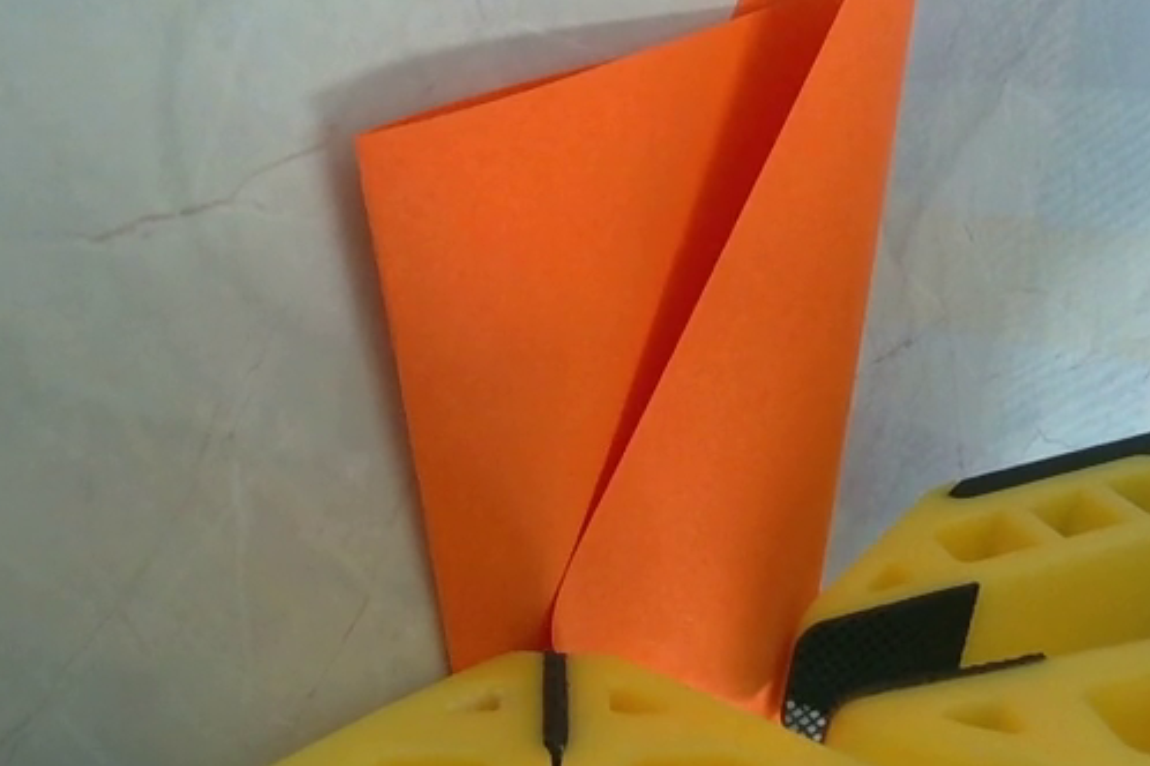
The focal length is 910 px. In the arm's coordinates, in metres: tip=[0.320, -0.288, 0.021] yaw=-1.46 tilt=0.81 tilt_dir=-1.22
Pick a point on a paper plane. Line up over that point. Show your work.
Paper plane: at (610, 338)
Where the gripper would land: (534, 691)
Gap right in the picture ≈ 0.007 m
Gap up in the picture ≈ 0.037 m
Picture right, in the arm's axes = (cos(yaw), sin(yaw)) = (cos(-1.46), sin(-1.46)) = (0.111, -0.994)
Picture up, in the arm's axes = (-sin(yaw), cos(yaw)) = (0.994, 0.111)
Move = gap right × picture right + gap up × picture up = 0.007 × (0.111, -0.994) + 0.037 × (0.994, 0.111) = (0.038, -0.003) m
Target = tip + move = (0.320, -0.288) + (0.038, -0.003) = (0.358, -0.291) m
Distance to move = √(0.038² + (-0.003)²) = 0.038 m
Lined up before the move (within 0.02 m)? 0.038 ≥ 0.02, so no
